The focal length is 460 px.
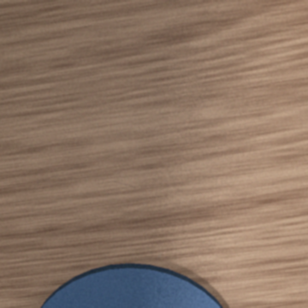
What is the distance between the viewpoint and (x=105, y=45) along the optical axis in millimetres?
159

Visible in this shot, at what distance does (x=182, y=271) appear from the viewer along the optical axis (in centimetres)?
18.2

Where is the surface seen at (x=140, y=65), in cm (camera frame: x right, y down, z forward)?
(-0.5, -3.1, 16.0)

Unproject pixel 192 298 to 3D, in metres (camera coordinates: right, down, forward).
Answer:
(0.015, 0.056, 0.180)

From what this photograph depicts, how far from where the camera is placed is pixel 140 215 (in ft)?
0.575

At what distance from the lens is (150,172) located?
6.72 inches

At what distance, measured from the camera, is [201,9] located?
156 mm

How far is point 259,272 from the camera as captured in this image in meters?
0.182

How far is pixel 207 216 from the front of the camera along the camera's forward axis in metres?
0.175

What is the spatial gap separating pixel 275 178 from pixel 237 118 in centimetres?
2.7

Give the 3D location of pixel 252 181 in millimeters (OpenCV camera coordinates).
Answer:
(36, 10, 172)

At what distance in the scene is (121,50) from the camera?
0.159 m

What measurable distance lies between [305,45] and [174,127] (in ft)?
0.172

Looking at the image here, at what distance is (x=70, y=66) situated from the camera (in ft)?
0.526
